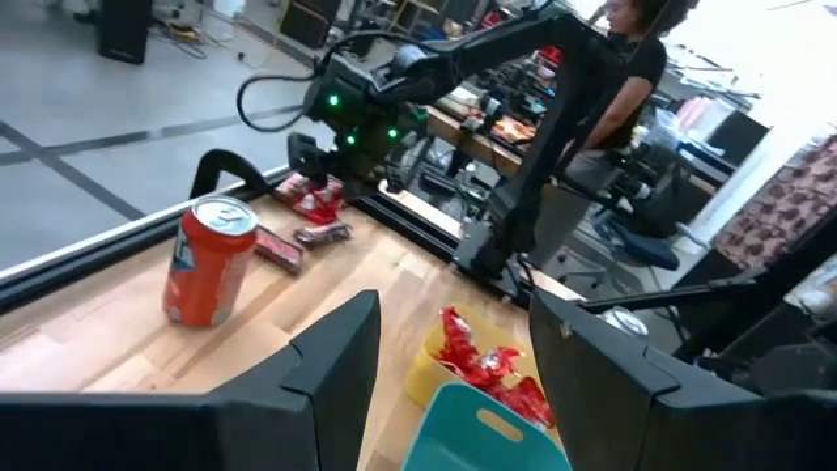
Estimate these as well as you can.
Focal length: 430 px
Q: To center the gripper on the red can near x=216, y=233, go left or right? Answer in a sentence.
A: To center on the red can near x=216, y=233, the arm must translate left.
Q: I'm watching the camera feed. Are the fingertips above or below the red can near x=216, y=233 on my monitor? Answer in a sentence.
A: The fingertips appear below the red can near x=216, y=233 in the image.
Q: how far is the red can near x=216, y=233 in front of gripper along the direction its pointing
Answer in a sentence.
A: Along the gripper's pointing direction, the red can near x=216, y=233 lies ahead of the fingertips by 240mm.
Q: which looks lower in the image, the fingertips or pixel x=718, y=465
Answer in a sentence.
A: In the image, pixel x=718, y=465 appears lower than the fingertips.
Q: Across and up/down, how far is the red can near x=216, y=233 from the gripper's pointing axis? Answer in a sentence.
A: To line the gripper up with the red can near x=216, y=233 in its own frame, it should move 184mm to the left and 62mm down.
